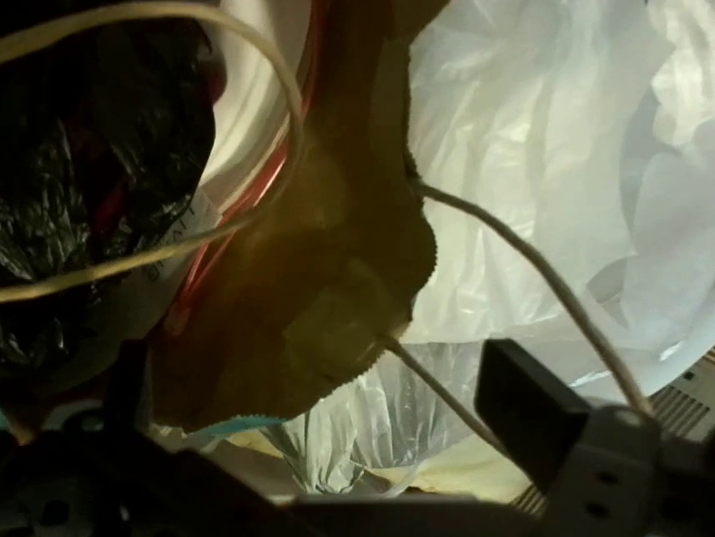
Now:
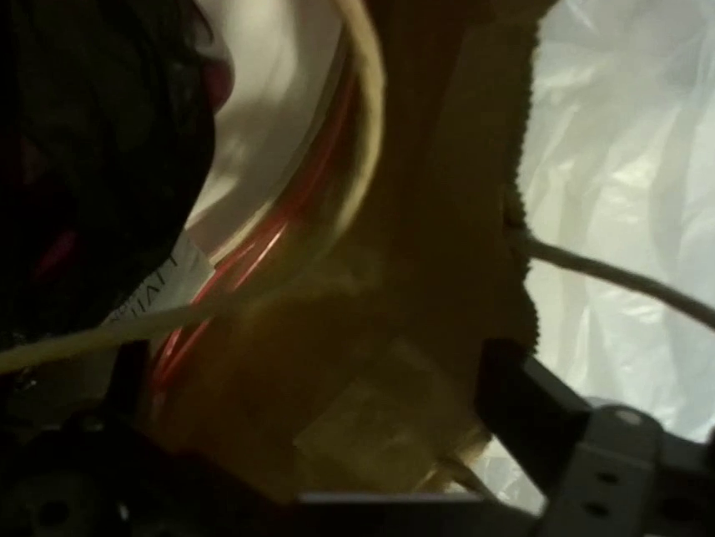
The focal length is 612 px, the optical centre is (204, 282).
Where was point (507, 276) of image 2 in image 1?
[414, 207]
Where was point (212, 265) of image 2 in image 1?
[220, 213]
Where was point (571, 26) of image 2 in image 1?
[475, 20]
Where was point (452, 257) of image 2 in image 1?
[383, 197]
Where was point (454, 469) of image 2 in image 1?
[386, 341]
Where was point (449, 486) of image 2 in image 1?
[384, 353]
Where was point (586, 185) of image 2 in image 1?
[481, 140]
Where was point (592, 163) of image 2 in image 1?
[486, 124]
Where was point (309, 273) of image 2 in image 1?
[292, 214]
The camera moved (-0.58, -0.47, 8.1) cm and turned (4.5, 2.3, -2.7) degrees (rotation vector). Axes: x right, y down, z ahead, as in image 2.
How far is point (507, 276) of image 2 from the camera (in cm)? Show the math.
Same point in image 1: (414, 207)
Lens distortion: small
With the camera's turn undone = (414, 207) rotated by (-4.5, -2.3, 2.7) degrees = (388, 265)
Parallax in x = 388 − 507 = -119 px
Pixels from centre = 388 − 204 = 184 px
Depth = (focal length × move right − pixels from centre × move ahead) ÷ parallax = (612 × (-0.58) − 184 × 8.1) ÷ (-119) = (-354.96 − 1490.4) ÷ (-119) = -1845.36 ÷ (-119) = 15.5 cm
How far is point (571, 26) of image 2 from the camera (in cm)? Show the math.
Same point in image 1: (475, 20)
Lens distortion: small
With the camera's turn undone = (475, 20) rotated by (-4.5, -2.3, 2.7) degrees = (449, 91)
Parallax in x = 449 − 571 = -122 px
Pixels from centre = 449 − 204 = 245 px
Depth = (focal length × move right − pixels from centre × move ahead) ÷ parallax = (612 × (-0.58) − 245 × 8.1) ÷ (-122) = (-354.96 − 1984.5) ÷ (-122) = -2339.46 ÷ (-122) = 19.2 cm
